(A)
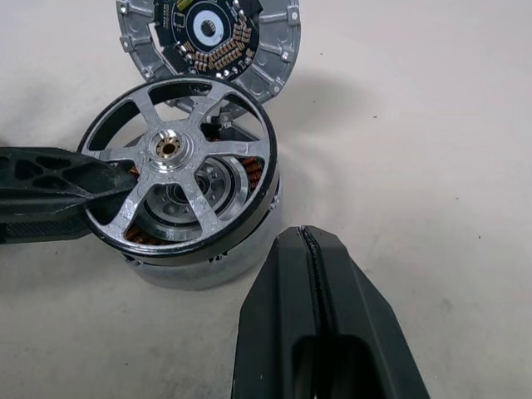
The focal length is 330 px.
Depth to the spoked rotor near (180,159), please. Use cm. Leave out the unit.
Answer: 12.3
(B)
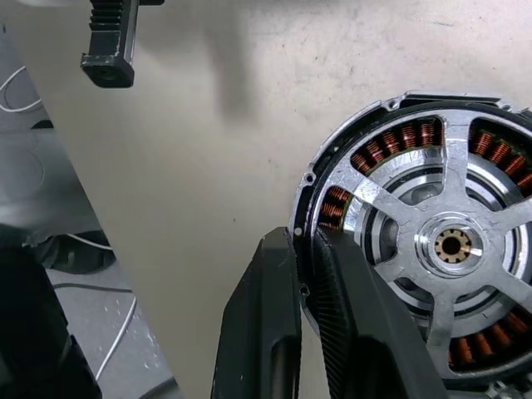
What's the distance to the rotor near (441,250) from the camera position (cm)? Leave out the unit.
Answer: 8.6
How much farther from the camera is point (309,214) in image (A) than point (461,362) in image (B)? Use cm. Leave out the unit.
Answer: 8.2
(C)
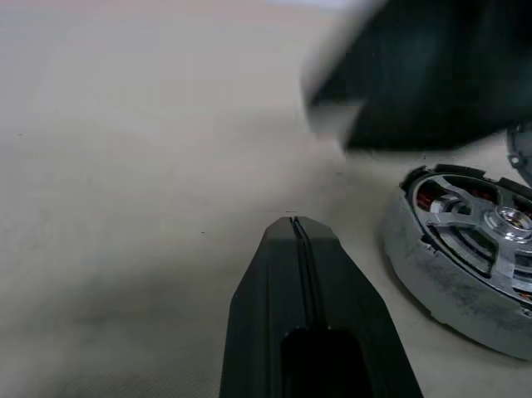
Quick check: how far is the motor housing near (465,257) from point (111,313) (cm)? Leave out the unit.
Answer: 12.2
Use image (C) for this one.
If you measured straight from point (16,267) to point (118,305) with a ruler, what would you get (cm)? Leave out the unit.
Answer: 4.2
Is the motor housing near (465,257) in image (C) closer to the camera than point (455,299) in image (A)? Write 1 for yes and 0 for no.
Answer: 1
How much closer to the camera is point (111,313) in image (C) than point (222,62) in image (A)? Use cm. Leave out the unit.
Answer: 5.8
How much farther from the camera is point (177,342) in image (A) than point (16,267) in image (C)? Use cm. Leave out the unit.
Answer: 2.5
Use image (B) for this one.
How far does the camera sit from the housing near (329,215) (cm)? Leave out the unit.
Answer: 9.7
